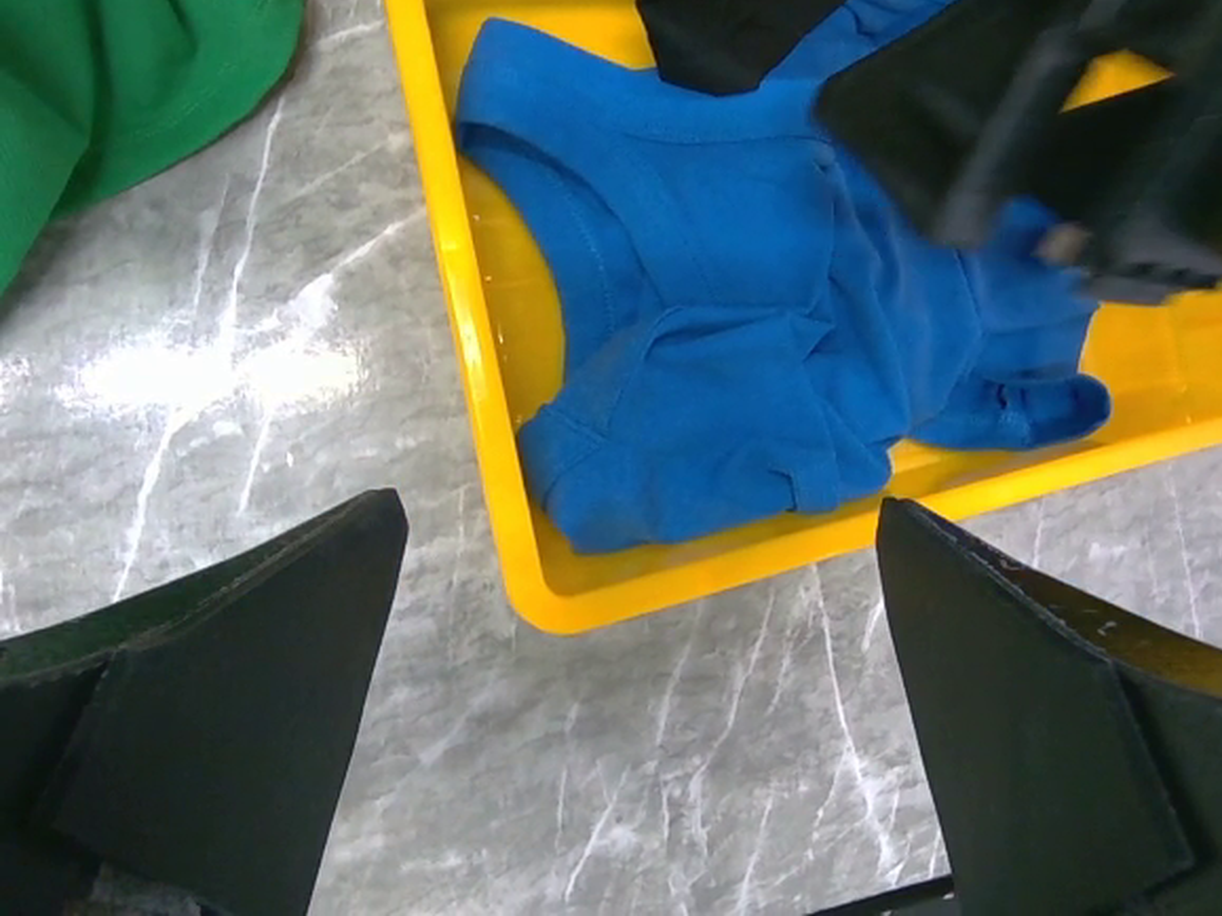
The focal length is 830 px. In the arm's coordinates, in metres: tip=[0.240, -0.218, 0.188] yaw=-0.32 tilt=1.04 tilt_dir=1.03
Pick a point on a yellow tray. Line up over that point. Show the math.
Yellow tray: pixel (1212, 368)
Where the gripper would land: (525, 511)
Error right in the picture ≈ 0.341 m
Error up in the picture ≈ 0.074 m
Picture right, in the arm's axes = (cos(yaw), sin(yaw)) = (cos(-0.32), sin(-0.32)) = (0.949, -0.315)
Picture up, in the arm's axes = (-sin(yaw), cos(yaw)) = (0.315, 0.949)
Move = error right · picture right + error up · picture up = 0.341 · (0.949, -0.315) + 0.074 · (0.315, 0.949) = (0.347, -0.037) m
Target = tip + move = (0.240, -0.218) + (0.347, -0.037) = (0.587, -0.255) m
Distance to move = √(0.347² + (-0.037)²) = 0.349 m
Lined up already (within 0.02 m)? 0.349 ≥ 0.02, so no
